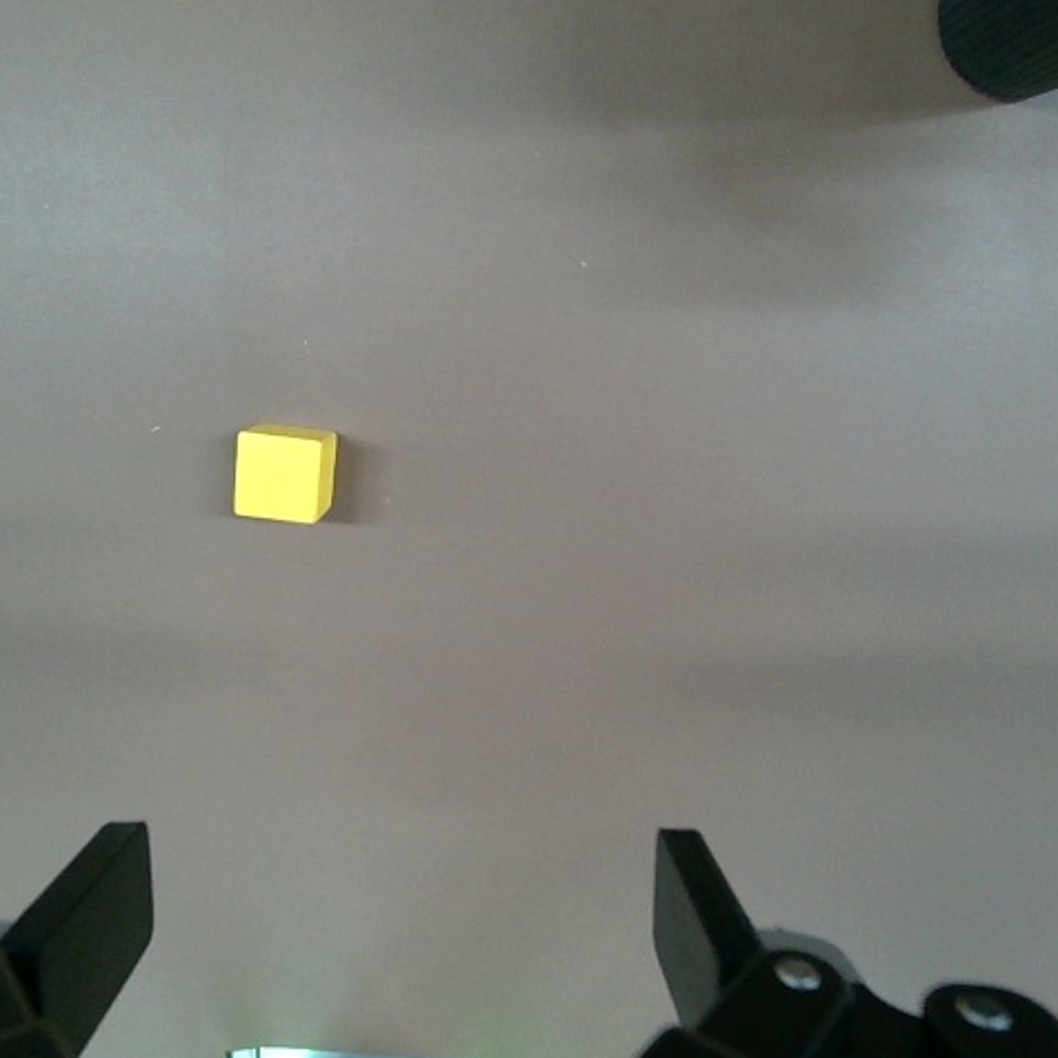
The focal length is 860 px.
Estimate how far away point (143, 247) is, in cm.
51.8
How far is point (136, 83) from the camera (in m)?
0.50
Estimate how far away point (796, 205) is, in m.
0.49
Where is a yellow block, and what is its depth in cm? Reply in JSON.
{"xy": [281, 461], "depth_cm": 49.4}
